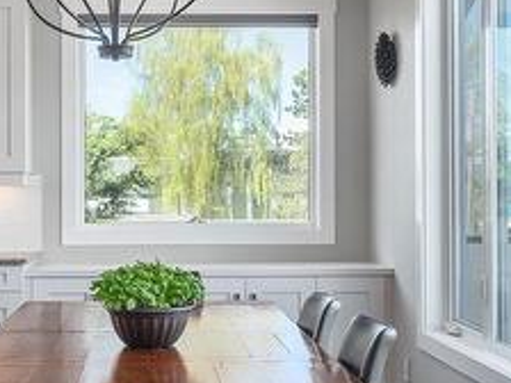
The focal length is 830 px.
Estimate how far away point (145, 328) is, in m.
2.477
